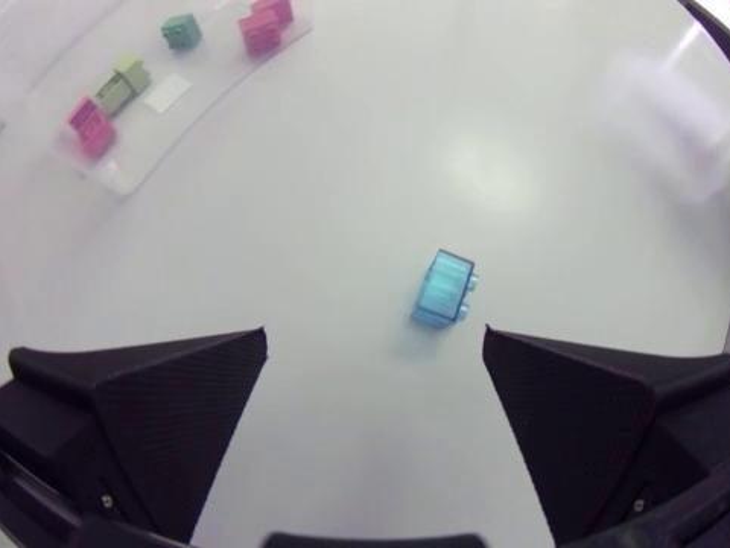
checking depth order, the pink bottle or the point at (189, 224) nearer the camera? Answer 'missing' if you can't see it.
missing
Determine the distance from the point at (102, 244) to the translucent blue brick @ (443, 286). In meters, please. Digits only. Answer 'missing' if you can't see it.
0.24
